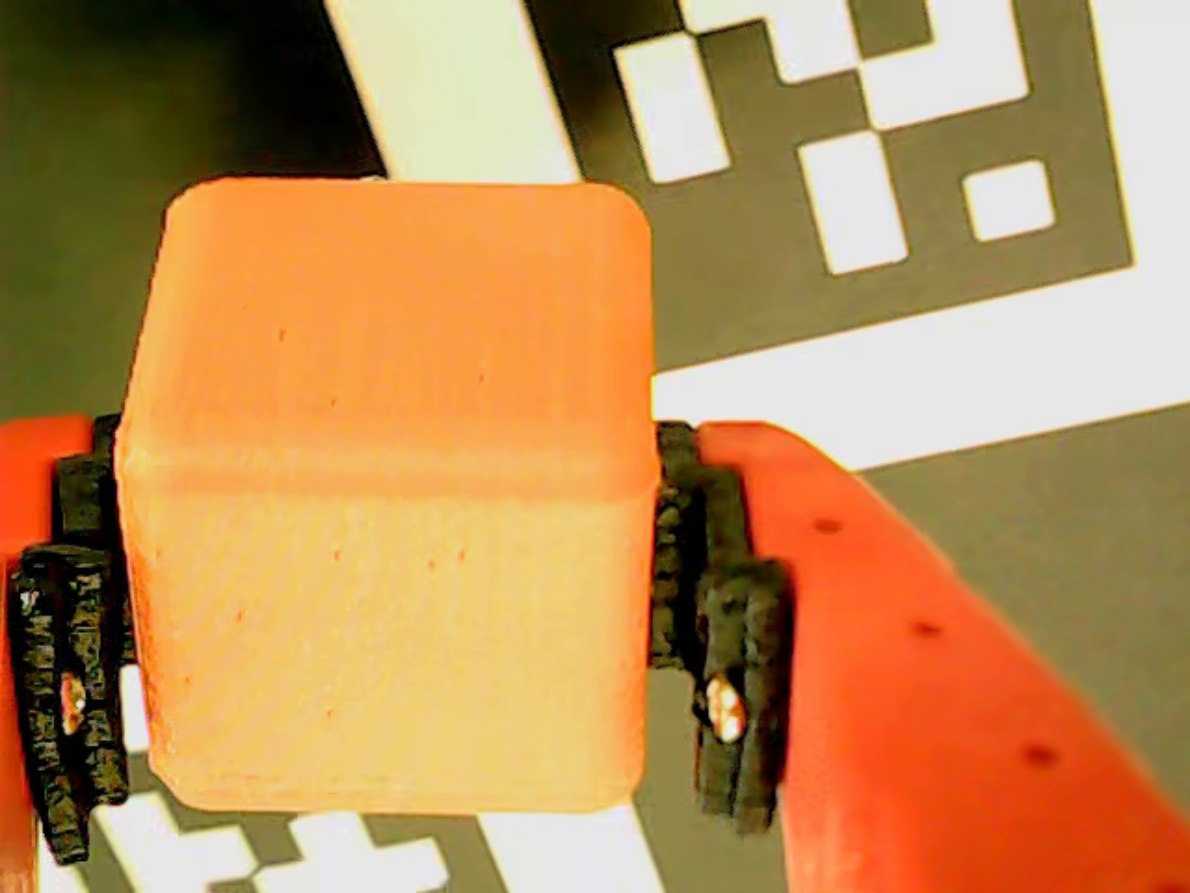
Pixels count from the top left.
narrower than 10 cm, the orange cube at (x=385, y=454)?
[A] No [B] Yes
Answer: B
